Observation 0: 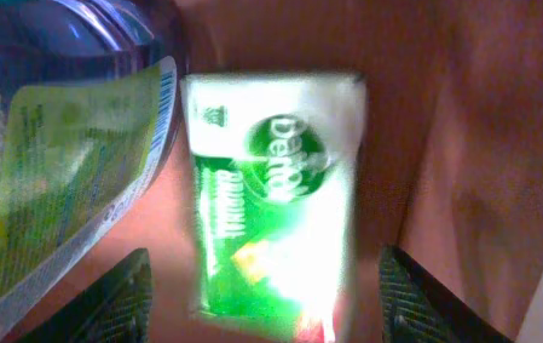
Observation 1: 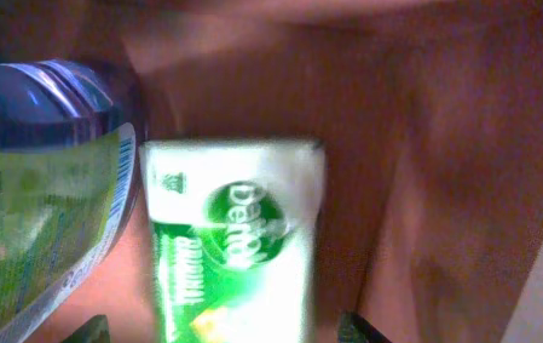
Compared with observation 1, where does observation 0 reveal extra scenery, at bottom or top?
Bottom
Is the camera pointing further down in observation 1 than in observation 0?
No
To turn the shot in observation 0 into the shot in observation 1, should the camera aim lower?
No
